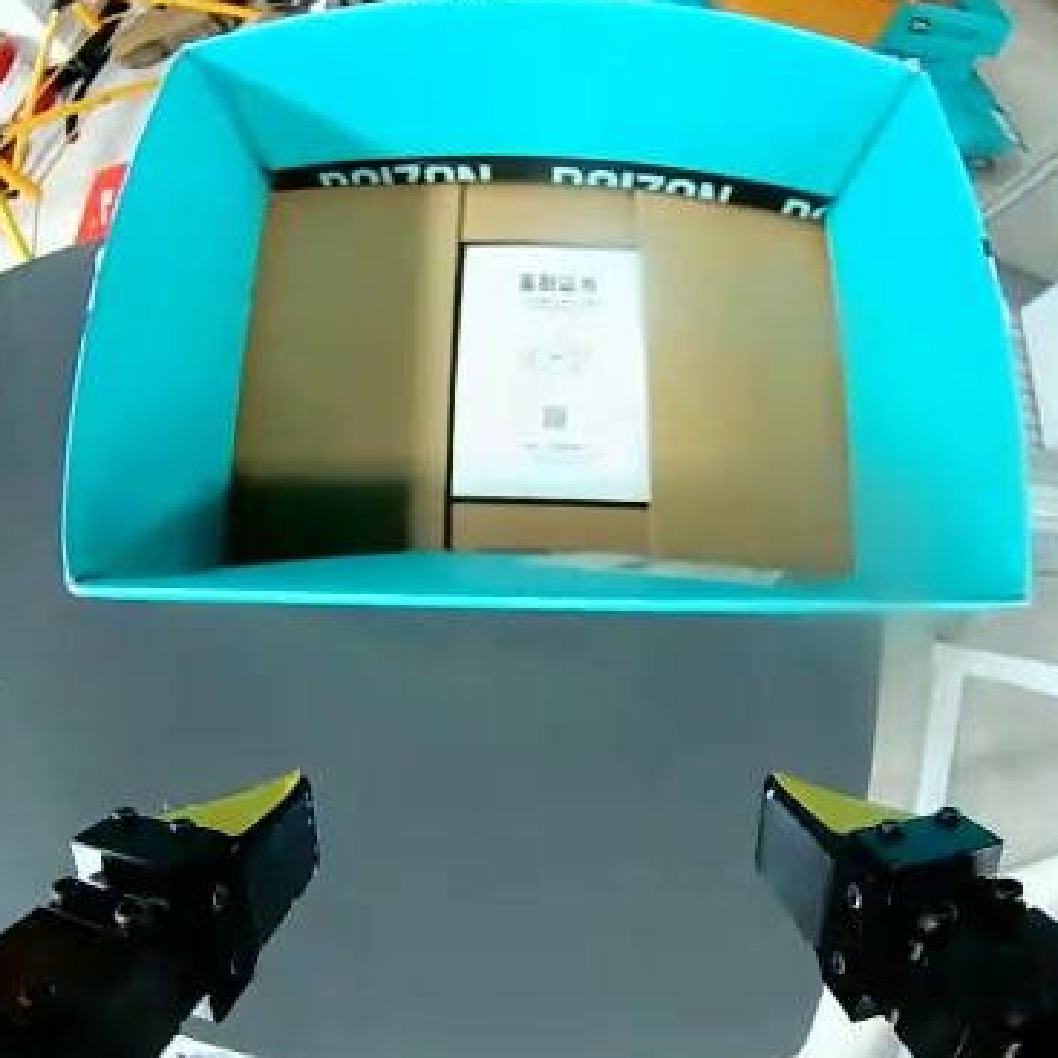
The true width of the white sheet is 11.1 cm.
Taking depth into account, the teal box located at (540, 93) and the white sheet located at (546, 370) are 16.8 cm apart.
The camera depth at the teal box is 25.6 cm.
